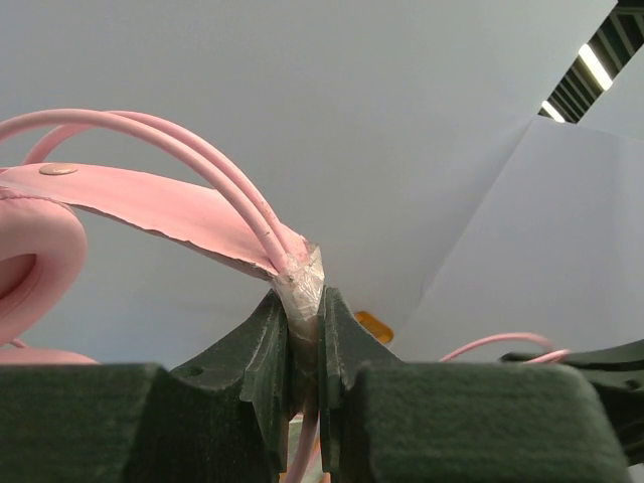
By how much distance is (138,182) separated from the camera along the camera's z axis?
13.0 centimetres

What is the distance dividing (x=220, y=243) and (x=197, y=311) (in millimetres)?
718

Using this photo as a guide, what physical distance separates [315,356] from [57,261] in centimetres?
9.0

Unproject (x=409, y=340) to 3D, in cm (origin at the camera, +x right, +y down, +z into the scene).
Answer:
(24.3, 27.3, 114.2)

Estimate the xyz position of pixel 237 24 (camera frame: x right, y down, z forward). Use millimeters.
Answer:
(-124, -314, 553)

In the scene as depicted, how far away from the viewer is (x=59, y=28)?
0.48 metres

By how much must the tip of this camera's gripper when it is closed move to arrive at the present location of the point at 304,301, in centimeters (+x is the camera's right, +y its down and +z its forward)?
(0.1, -0.3, -3.6)

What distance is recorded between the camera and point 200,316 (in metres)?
0.80

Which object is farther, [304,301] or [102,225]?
[102,225]

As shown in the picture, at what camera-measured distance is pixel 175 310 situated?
76.5 cm

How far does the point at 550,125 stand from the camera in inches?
36.24

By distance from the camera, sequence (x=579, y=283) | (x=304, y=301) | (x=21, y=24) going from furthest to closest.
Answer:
(x=579, y=283) → (x=21, y=24) → (x=304, y=301)

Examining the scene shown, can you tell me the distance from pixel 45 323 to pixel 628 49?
3.47 metres

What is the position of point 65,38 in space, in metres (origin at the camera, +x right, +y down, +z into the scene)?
(-0.324, -0.259, 0.486)

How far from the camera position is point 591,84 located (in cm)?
311.0

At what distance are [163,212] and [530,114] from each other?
3.266 feet

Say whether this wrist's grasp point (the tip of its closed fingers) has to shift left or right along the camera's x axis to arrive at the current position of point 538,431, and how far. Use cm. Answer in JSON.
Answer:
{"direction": "right", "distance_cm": 2.3}

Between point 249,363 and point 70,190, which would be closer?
point 249,363

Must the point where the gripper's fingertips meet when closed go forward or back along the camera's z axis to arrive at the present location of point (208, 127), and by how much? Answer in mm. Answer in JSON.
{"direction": "forward", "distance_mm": 461}

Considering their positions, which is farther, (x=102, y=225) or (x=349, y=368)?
(x=102, y=225)

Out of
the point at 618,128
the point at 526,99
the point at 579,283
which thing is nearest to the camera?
the point at 579,283

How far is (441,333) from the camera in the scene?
3.491 ft

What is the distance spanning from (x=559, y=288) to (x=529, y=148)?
1.130 ft

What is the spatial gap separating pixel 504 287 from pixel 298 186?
1.854 ft

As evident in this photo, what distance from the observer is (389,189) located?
83.8cm

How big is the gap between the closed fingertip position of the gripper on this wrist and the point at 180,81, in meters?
0.53

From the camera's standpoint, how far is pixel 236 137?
0.64m
